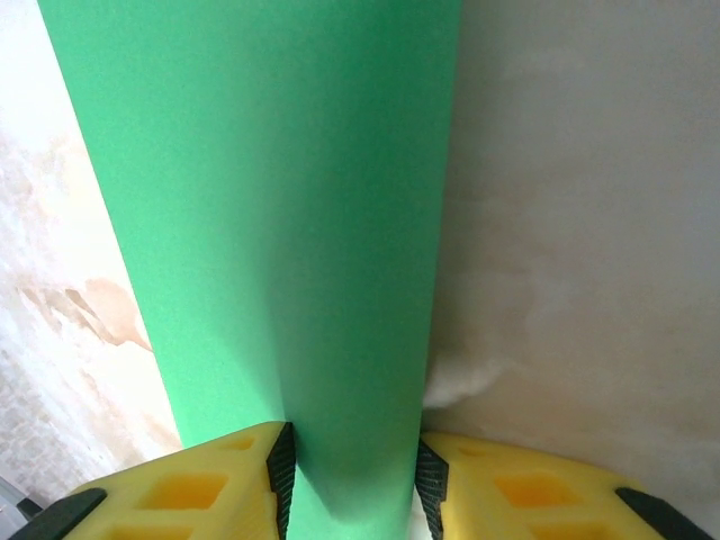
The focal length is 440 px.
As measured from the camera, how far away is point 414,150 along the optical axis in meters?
0.060

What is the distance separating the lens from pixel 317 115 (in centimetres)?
6.3

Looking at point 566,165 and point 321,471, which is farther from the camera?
point 321,471

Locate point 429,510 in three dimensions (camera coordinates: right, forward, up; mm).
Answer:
(14, 87, -46)

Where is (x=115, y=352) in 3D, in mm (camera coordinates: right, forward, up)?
(-83, 149, -26)

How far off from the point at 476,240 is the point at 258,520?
0.056 meters

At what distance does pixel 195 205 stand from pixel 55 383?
0.171 metres

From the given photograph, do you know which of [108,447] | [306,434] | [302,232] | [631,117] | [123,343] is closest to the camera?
[631,117]

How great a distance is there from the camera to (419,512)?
0.326 feet

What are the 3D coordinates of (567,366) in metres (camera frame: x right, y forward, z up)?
(0.031, 0.065, -0.013)

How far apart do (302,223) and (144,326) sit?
3.15 inches

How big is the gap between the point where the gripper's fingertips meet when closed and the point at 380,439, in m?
0.008

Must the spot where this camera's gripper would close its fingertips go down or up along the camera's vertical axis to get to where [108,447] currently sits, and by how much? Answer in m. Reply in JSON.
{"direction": "down", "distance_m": 0.047}

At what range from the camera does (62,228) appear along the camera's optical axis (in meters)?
0.126

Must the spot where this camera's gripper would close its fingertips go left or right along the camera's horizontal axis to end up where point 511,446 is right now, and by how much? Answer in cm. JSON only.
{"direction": "right", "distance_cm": 2.6}

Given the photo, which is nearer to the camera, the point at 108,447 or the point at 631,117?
the point at 631,117

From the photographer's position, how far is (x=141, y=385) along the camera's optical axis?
15.1 cm

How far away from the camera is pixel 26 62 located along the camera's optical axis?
0.318ft

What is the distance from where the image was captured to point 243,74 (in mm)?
68

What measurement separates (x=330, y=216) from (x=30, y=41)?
0.079 m

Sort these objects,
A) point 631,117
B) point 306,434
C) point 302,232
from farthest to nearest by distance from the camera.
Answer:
point 306,434 → point 302,232 → point 631,117

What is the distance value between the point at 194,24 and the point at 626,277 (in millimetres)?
72

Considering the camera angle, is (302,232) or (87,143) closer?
(302,232)

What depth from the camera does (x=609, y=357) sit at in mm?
61

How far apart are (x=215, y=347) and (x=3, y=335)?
6.66 inches

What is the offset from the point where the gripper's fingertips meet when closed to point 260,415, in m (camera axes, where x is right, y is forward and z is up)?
(-0.025, 0.015, 0.001)

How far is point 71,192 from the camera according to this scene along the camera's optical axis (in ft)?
0.374
